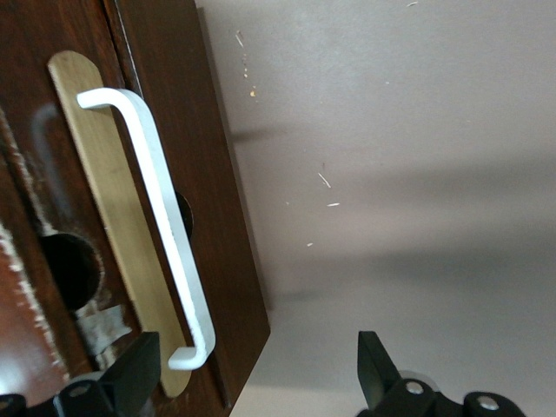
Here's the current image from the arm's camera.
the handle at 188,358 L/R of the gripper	left
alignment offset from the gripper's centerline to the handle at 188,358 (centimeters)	left 4.5, down 2.8
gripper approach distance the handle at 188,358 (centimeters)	3.4
